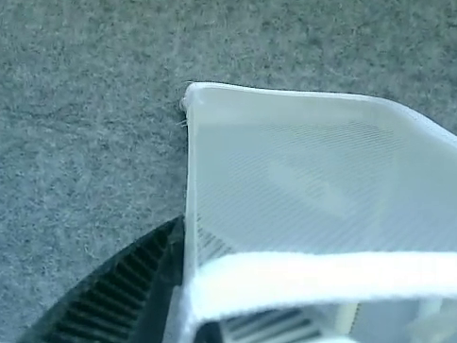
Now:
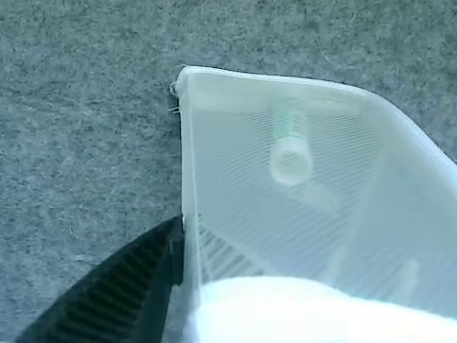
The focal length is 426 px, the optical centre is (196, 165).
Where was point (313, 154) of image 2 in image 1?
[326, 158]
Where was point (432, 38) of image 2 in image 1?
[431, 48]
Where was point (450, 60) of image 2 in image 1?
[451, 67]
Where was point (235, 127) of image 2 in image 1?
[248, 135]
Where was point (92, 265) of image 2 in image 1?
hidden
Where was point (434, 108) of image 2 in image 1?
[441, 113]
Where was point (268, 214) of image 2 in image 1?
[286, 221]
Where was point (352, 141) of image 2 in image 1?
[364, 144]
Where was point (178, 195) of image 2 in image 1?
hidden
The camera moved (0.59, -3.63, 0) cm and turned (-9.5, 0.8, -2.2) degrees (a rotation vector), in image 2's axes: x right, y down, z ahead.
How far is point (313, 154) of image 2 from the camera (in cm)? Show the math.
In image 1: (326, 158)
Lens distortion: small
Without the rotation = (326, 158) rotated by (9.5, -0.8, 2.2) degrees = (323, 92)
Shift in y = 92 - 154 = -62 px
Pixels from centre = 92 - 165 = -73 px
Depth = (focal length * move down - pixels from centre * move ahead) / shift = (426 * (-3.63) - (-73) * 0) / (-62) = (-1546.38 - 0) / (-62) = -1546.38 / (-62) = 24.9 cm
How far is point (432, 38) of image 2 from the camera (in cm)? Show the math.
In image 1: (431, 48)
Lens distortion: small
Without the rotation = (431, 48) rotated by (9.5, -0.8, 2.2) degrees = (443, -21)
Shift in y = -21 - 38 = -59 px
Pixels from centre = -21 - 165 = -186 px
Depth = (focal length * move down - pixels from centre * move ahead) / shift = (426 * (-3.63) - (-186) * 0) / (-59) = (-1546.38 - 0) / (-59) = -1546.38 / (-59) = 26.2 cm
